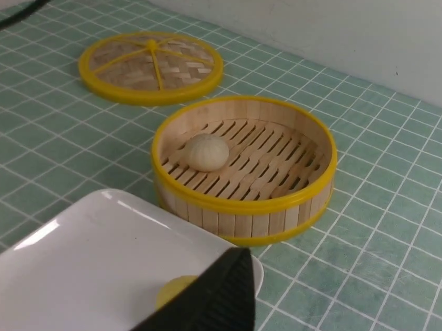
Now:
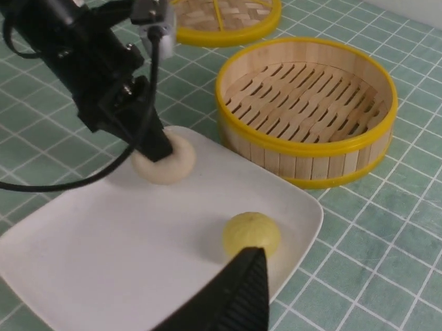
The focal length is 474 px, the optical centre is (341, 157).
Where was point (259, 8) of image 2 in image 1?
[200, 66]
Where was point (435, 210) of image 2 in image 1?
[377, 261]
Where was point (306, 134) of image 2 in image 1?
[247, 191]
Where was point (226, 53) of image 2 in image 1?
[165, 111]
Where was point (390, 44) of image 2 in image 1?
[331, 99]
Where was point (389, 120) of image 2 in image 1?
[329, 173]
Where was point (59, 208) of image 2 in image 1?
out of view
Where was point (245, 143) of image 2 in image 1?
[181, 203]
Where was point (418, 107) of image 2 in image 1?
[359, 159]
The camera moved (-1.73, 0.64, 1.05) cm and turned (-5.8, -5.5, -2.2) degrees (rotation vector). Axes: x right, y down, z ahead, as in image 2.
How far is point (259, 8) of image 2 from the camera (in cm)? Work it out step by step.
Same point in image 1: (200, 66)
Lens distortion: small
With the camera's turn undone = (200, 66) rotated by (5.8, 5.5, 2.2) degrees = (250, 13)
Parallax in x = 250 − 259 = -9 px, too small to triangulate
Depth ≈ 79.7 cm
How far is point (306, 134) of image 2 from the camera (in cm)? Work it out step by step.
Same point in image 1: (247, 191)
Lens distortion: small
With the camera's turn undone = (247, 191) rotated by (5.8, 5.5, 2.2) degrees = (293, 140)
Parallax in x = 293 − 306 = -13 px
Pixels from centre = 293 − 341 = -48 px
Depth = (focal length × move right − pixels from centre × move ahead) / parallax = (474 × (-1.73) − (-48) × 1.05) / (-13) = (-820.02 − (-50.4)) / (-13) = -769.62 / (-13) = 59.2 cm
